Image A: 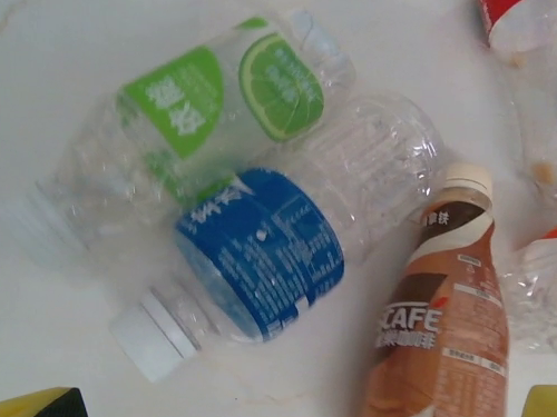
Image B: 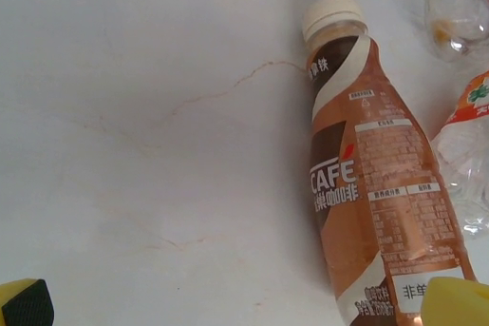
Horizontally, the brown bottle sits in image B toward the right.
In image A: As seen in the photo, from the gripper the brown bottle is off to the right.
